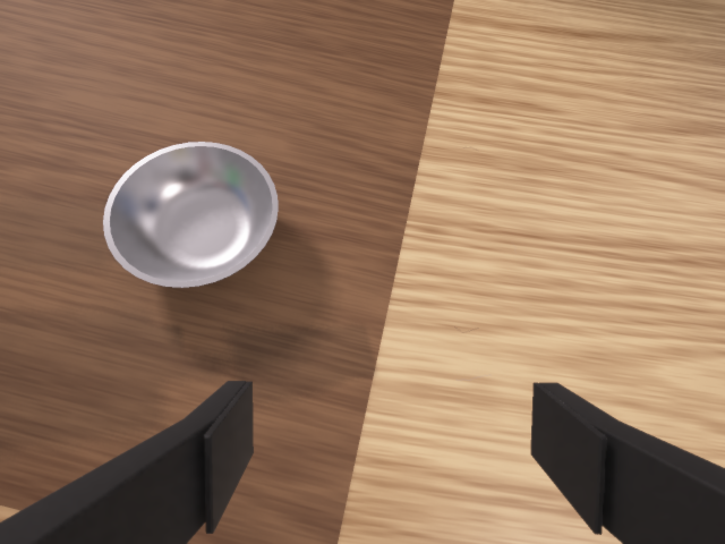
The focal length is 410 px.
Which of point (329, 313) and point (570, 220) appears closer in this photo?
point (329, 313)

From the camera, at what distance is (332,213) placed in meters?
0.24

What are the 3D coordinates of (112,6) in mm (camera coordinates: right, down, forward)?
(-180, -192, 297)

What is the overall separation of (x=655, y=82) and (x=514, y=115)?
0.389ft

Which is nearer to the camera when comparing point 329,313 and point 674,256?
point 329,313

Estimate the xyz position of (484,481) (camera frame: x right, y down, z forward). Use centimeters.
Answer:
(5.6, 9.7, 19.0)

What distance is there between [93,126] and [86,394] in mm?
164

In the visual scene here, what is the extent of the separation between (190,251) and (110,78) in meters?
0.14

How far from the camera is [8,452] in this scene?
0.597 feet

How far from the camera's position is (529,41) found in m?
0.31

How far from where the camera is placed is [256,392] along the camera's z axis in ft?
0.65

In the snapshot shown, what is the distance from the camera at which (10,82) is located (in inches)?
10.37

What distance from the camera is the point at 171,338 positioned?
0.677 feet

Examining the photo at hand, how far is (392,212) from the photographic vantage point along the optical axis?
0.24 metres

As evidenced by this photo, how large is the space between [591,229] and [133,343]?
26.4cm

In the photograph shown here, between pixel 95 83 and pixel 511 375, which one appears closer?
pixel 511 375

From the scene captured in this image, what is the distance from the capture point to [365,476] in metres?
0.19
